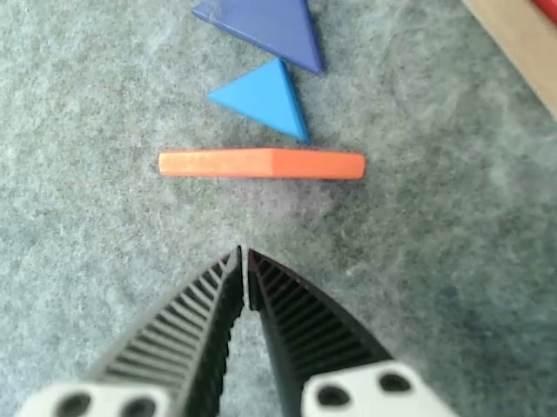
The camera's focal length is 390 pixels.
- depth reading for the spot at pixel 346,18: 16 cm
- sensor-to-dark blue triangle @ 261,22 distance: 17 cm
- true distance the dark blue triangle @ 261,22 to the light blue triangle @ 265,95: 3 cm
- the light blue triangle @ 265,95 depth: 17 cm
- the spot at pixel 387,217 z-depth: 15 cm
